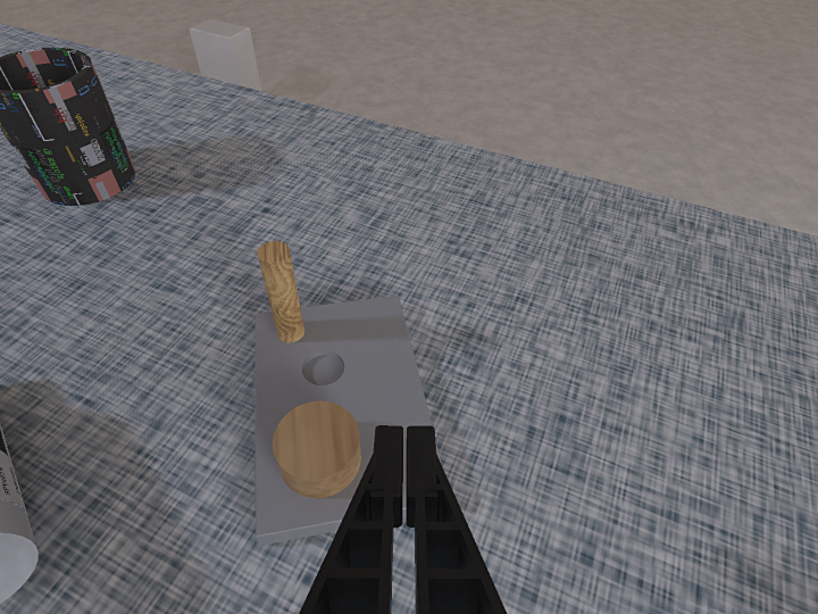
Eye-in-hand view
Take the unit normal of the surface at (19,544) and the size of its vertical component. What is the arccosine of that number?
Approximately 90 degrees
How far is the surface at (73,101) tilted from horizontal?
Approximately 90 degrees
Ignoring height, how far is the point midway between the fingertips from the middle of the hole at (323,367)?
Approximately 8.9 centimetres
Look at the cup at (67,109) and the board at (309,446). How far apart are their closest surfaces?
Approximately 17.1 centimetres
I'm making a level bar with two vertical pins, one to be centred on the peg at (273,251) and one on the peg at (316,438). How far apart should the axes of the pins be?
Approximately 7.6 centimetres
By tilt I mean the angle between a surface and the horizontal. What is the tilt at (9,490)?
Approximately 83 degrees
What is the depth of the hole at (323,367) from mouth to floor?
Approximately 0.4 centimetres
